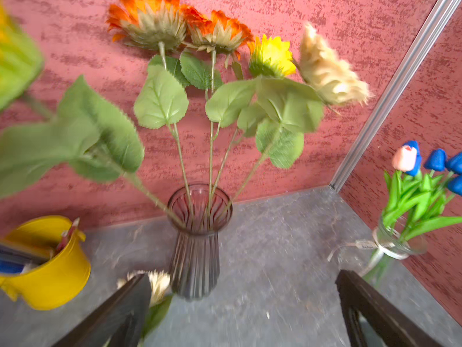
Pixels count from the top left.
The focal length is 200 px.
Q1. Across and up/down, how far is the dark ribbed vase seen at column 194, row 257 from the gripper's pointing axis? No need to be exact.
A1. 3 inches left, 7 inches down

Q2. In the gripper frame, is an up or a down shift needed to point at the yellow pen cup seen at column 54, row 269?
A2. down

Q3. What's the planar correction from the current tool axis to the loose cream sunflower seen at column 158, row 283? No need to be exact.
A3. 6 inches left, 9 inches down

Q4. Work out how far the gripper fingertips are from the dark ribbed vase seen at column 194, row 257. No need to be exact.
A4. 10 inches

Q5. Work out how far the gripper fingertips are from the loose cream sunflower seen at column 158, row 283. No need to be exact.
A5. 13 inches

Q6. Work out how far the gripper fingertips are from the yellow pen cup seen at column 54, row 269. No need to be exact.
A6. 14 inches

